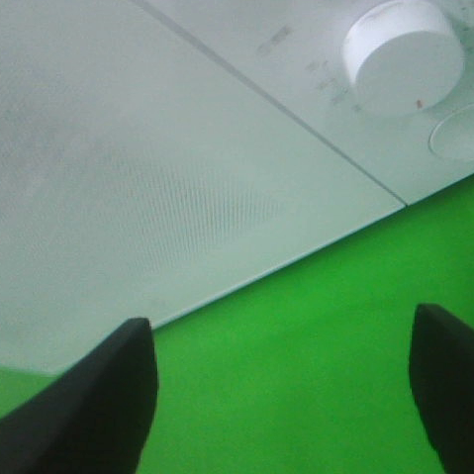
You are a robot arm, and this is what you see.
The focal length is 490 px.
**Question:** Suppose the round button at 473,130 gets bumped rightward in the photo. Does that move it toward the centre?
**Answer:** no

**Question:** To slide the white knob to the nearest side edge of the photo, which way should it move, right or left?
**Answer:** right

